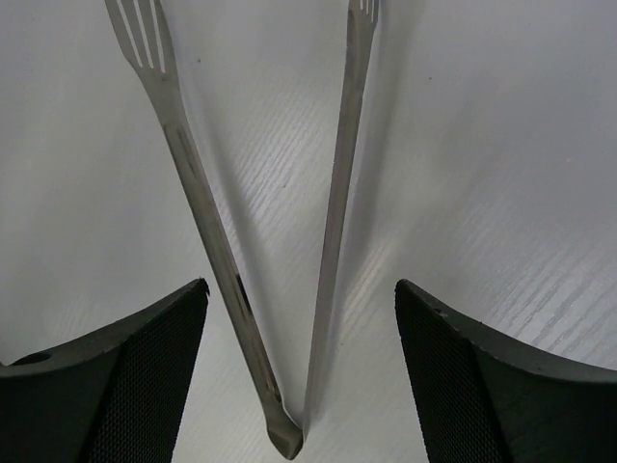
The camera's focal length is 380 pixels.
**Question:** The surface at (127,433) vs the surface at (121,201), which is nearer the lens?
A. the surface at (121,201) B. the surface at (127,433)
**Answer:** B

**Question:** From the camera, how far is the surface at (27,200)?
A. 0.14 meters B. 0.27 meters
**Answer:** B

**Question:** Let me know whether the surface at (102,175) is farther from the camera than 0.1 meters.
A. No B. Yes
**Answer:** B

